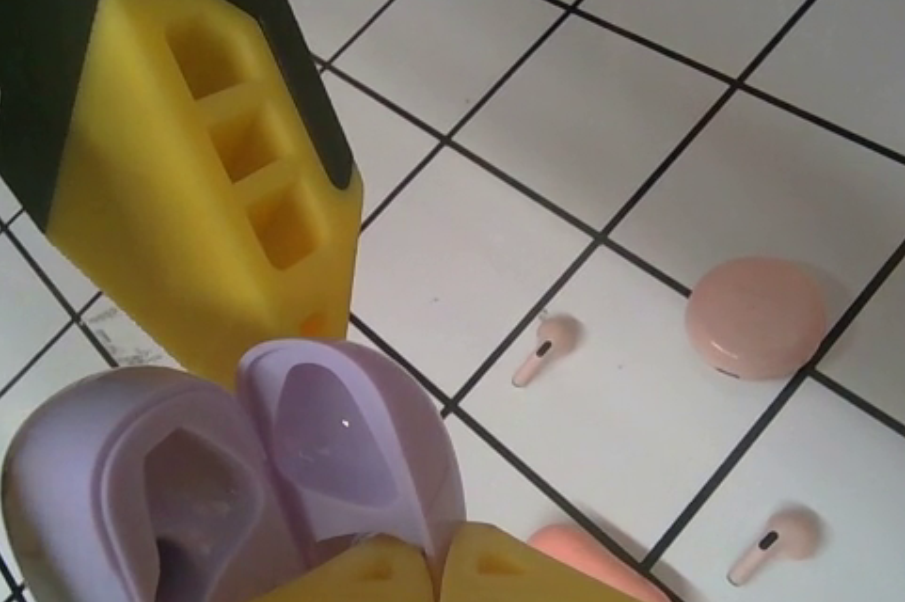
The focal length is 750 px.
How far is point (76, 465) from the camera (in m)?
0.073
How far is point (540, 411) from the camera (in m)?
0.308
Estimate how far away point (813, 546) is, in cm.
25.8
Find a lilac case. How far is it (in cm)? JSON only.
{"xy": [168, 497], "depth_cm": 8.3}
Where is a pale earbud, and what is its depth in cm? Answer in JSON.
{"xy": [791, 535], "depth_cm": 26.0}
